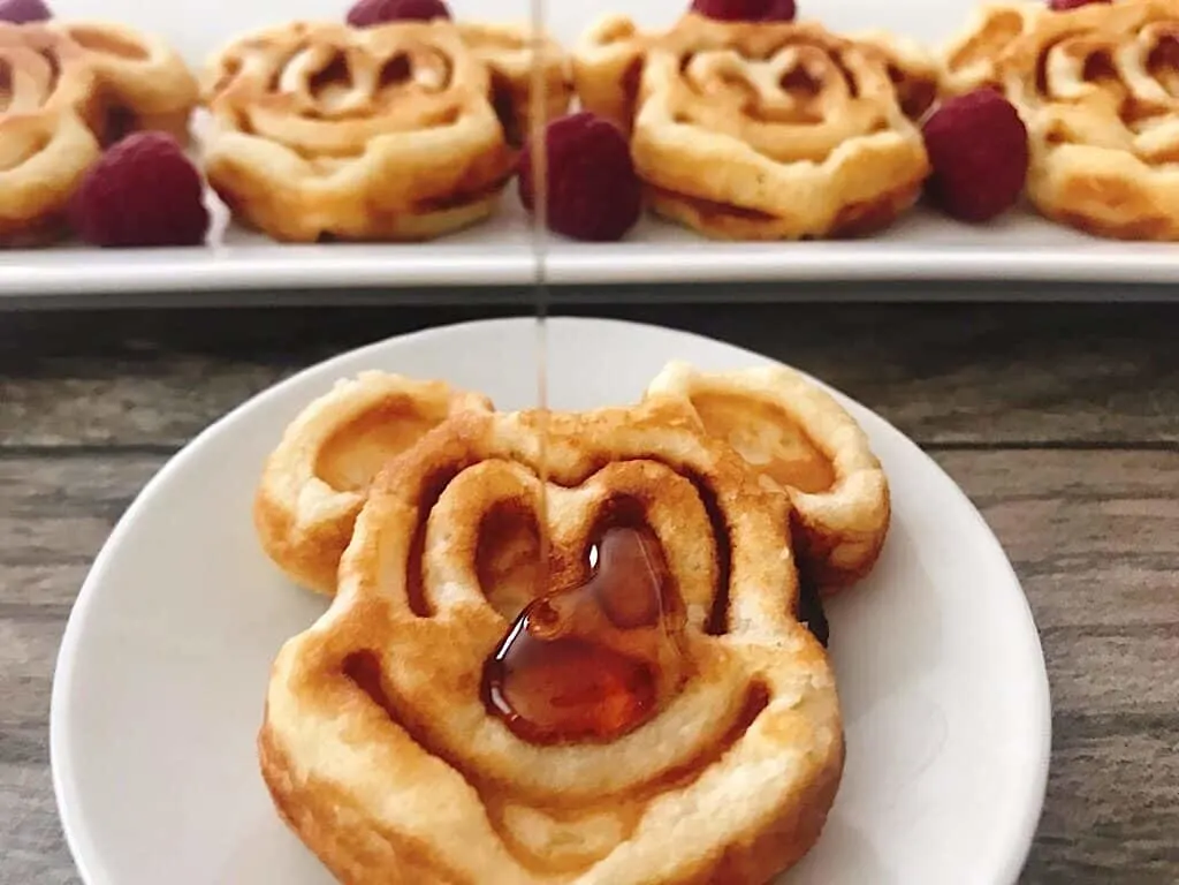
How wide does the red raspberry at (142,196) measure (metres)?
0.022 metres
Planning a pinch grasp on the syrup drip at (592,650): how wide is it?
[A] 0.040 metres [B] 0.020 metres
[B]
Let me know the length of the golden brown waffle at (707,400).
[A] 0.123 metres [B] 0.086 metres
[B]
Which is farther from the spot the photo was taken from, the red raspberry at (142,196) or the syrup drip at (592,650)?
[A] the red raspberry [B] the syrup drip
[A]
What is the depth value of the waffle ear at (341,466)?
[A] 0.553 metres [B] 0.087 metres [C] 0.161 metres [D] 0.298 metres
[D]
